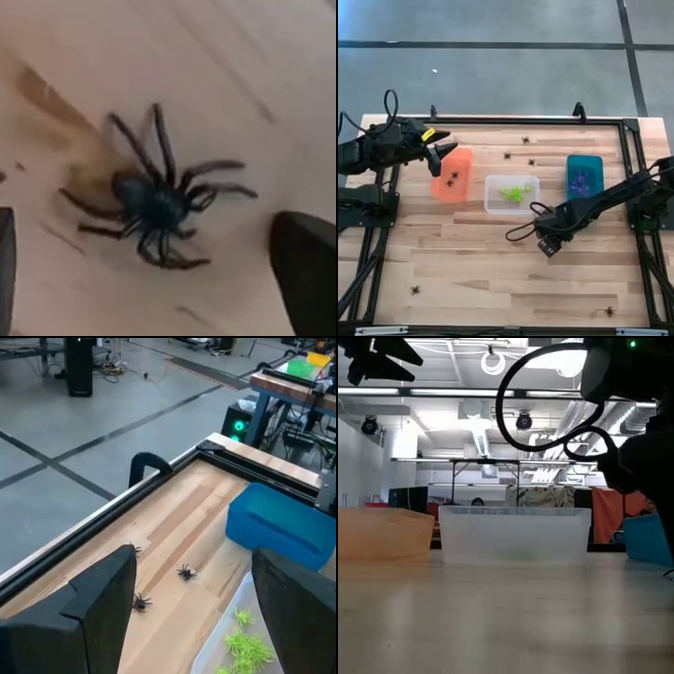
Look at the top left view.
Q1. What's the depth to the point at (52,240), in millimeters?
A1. 118 mm.

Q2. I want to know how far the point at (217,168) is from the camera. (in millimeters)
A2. 111 mm.

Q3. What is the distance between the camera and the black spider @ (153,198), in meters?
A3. 0.113 m.

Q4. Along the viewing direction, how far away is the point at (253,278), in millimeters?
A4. 120 mm.

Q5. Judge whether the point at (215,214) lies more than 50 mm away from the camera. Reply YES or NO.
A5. YES.

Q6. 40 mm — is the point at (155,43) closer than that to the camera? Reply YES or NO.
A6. NO.

